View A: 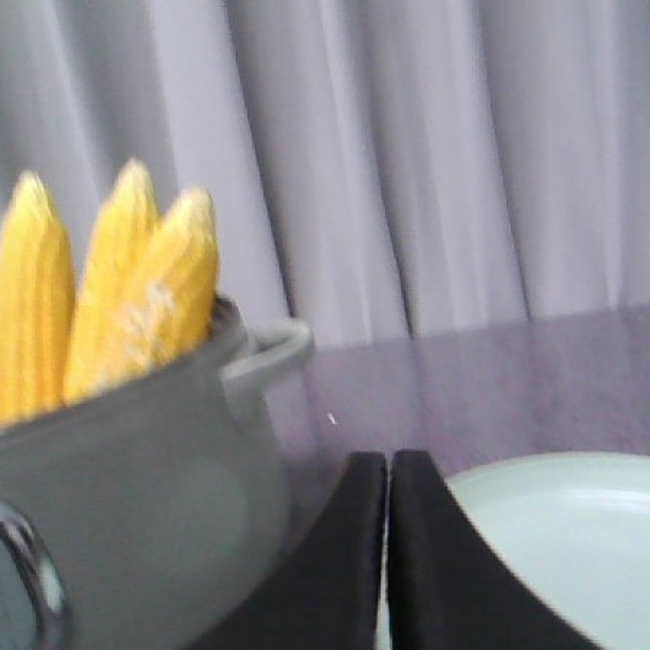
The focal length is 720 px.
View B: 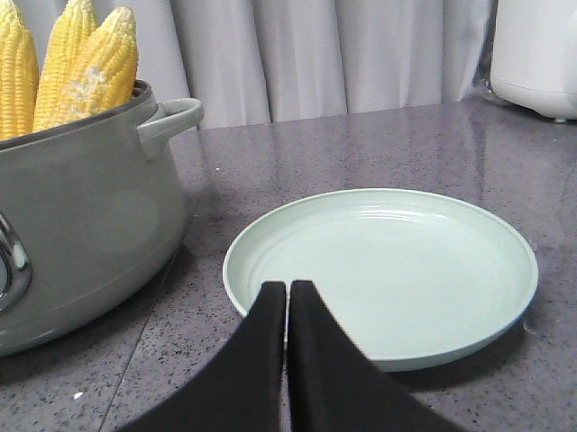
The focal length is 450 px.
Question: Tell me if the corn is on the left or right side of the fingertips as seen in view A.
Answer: left

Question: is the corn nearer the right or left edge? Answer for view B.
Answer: left

